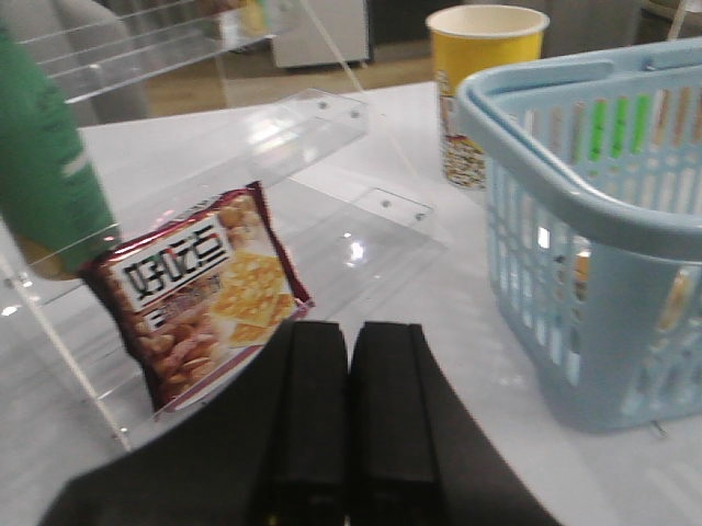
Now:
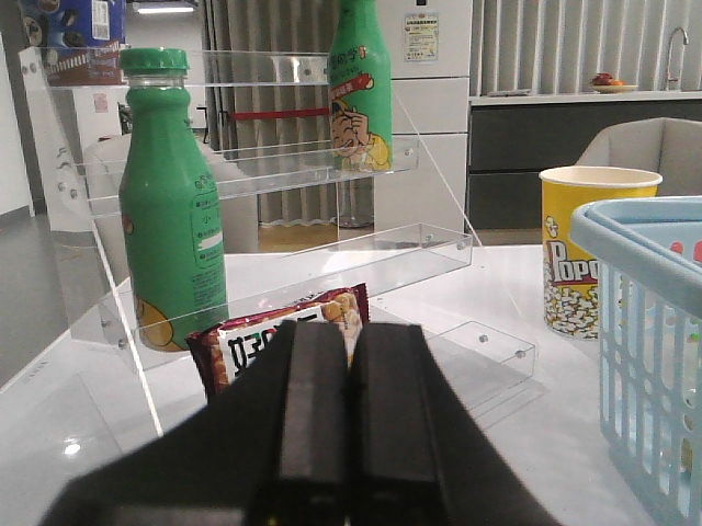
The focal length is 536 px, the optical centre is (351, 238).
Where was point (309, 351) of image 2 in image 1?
on the gripper
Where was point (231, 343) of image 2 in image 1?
[127, 270]
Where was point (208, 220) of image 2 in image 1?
[64, 144]
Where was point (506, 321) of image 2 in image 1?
[407, 178]
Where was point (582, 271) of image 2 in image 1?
hidden
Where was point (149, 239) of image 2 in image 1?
[3, 173]
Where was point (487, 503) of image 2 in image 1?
on the gripper
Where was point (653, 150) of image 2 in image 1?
out of view
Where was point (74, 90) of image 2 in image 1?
out of view
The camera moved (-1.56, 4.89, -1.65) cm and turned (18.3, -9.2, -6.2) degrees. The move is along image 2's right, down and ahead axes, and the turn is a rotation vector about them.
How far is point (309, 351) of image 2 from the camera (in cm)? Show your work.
Same point in image 1: it moves with the camera, so can't triangulate
Estimated depth ≈ 10.2 cm
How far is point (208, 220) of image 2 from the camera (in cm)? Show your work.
Same point in image 1: (64, 144)
Lens distortion: small
With the camera's turn undone = (64, 144) rotated by (-18.3, 9.2, 6.2) degrees = (171, 293)
Disparity in y = 293 - 220 = 73 px
Pixels from centre = 293 - 238 = 55 px
Depth = (focal length * move down - pixels from centre * move ahead) / disparity = (536 * 4.89 - 55 * (-1.65)) / 73 = (2621.04 - (-90.75)) / 73 = 2711.79 / 73 = 37.1 cm
